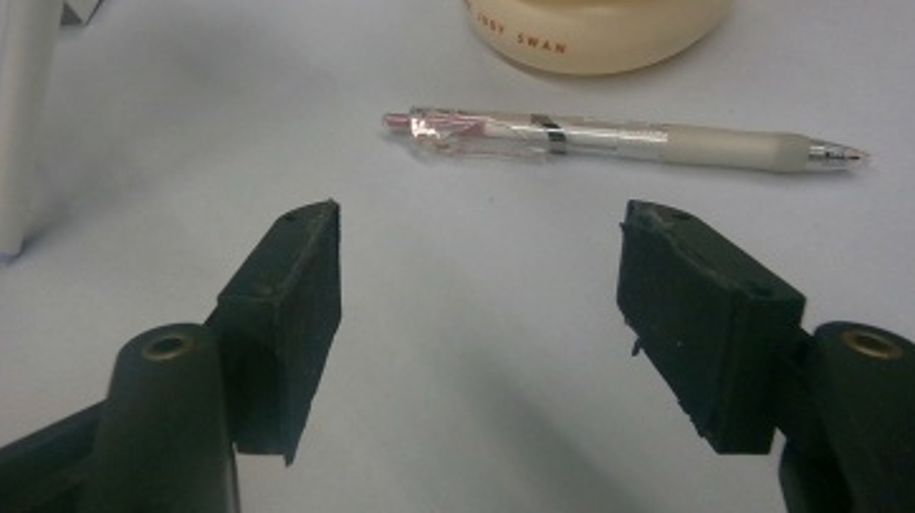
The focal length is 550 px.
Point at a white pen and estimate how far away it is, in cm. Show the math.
Position in the image: (448, 130)
Opposite edges: (387, 127), (866, 156)
Apparent size = √((866 - 387)² + (156 - 127)²) = 480 px
True size ≈ 14.6 cm
Distance from the camera = focal length · true size / apparent size = 550 · 14.6 / 480 = 16.7 cm
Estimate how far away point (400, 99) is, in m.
0.21
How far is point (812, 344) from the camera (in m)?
0.07
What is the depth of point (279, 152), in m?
0.21
